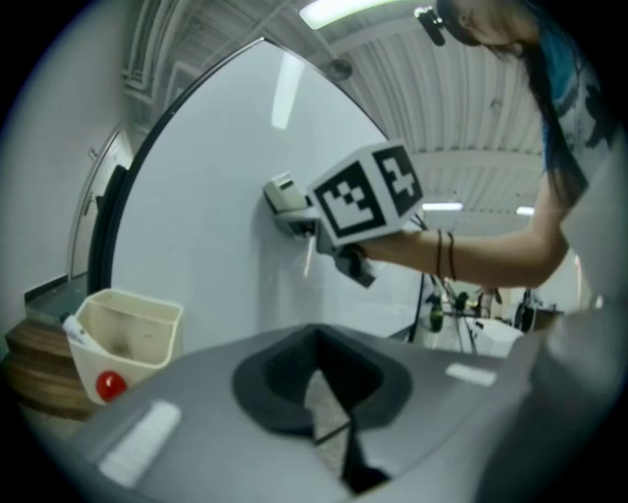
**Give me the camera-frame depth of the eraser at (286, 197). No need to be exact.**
22 centimeters.

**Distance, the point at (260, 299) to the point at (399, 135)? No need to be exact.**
232 centimeters.

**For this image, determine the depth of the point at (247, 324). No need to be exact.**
22 centimeters.

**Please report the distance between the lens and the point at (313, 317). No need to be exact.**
30 centimeters.

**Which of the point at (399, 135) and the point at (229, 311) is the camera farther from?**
The point at (399, 135).

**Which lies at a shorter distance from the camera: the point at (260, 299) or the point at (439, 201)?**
The point at (260, 299).

